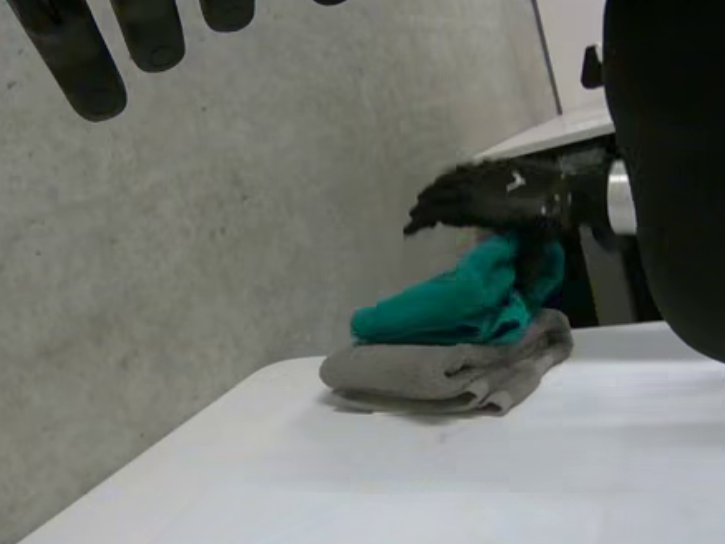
1. does the grey towel near (x=433, y=375) sit further than 30cm away from the lens
Options: No | Yes
Yes
2. How big is the depth gap between the point at (x=498, y=85) and the teal cloth near (x=450, y=306)?
Options: 145.3cm | 80.6cm | 44.7cm | 24.8cm
145.3cm
3. How far from the camera would you say the point at (x=148, y=121) is?
Options: 47.3cm | 85.1cm
85.1cm
4. Camera-to-point at (x=377, y=510) range?
Options: 50.2cm | 74.9cm
50.2cm
5. Is the point at (x=382, y=85) nearer than 300cm to the camera or not?
Options: No | Yes
Yes
6. From the camera's point of view, is the point at (x=530, y=52) or the point at (x=108, y=186) farther away?
Options: the point at (x=530, y=52) | the point at (x=108, y=186)
the point at (x=530, y=52)
7. Find the distance between the point at (x=30, y=529) and the camera.
Options: 65.2cm | 12.8cm | 22.1cm | 37.9cm
65.2cm
8. Tell me how far it is between the grey towel near (x=433, y=375) and the teal cloth near (x=450, y=306).
Options: 14.7cm | 3.1cm | 31.9cm | 6.8cm
6.8cm
